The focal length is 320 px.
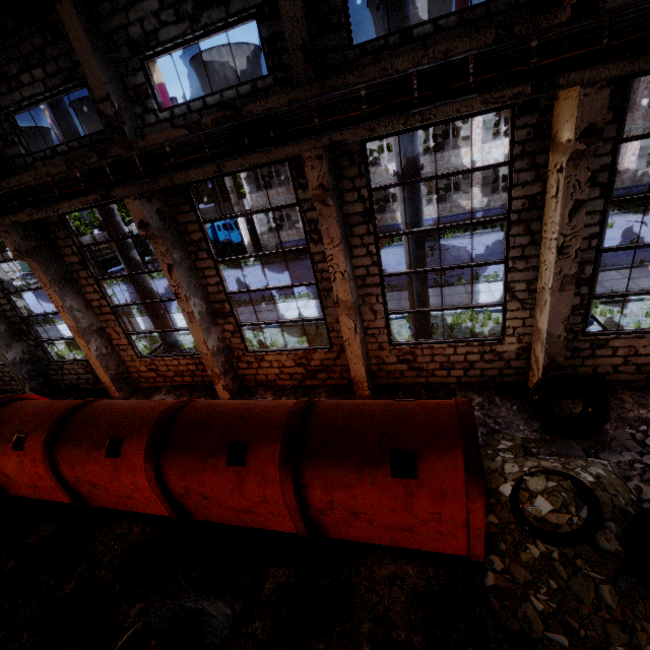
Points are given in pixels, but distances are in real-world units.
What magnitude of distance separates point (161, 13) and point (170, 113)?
1.69 metres

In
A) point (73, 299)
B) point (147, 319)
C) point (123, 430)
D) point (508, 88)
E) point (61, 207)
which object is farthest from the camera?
point (147, 319)

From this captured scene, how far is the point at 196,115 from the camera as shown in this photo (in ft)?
24.0

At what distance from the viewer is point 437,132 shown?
155ft

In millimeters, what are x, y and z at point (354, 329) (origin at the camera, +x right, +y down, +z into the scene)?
(748, 114, 8109)

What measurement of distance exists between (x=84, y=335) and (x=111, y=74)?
759 cm

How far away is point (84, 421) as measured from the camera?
7508 millimetres

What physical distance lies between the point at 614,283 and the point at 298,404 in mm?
14203

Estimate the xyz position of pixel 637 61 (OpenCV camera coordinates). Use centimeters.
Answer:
(447, -377, 465)

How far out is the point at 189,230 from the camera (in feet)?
28.7

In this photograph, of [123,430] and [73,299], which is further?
[73,299]

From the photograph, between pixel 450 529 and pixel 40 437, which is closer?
pixel 450 529

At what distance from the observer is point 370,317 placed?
8.75 meters

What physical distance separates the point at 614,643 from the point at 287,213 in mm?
36047

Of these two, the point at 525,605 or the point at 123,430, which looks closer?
the point at 525,605

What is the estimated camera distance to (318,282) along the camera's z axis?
340 inches

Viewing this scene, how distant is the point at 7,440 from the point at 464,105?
12209mm

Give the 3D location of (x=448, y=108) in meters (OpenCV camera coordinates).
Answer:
(2.05, -3.61, 5.41)

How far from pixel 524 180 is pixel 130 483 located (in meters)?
10.2

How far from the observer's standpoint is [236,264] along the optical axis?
28328mm

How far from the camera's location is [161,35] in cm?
670

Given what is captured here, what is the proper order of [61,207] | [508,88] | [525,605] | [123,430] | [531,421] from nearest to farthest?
[525,605] < [508,88] < [123,430] < [531,421] < [61,207]

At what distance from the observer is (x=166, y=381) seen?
1200 centimetres
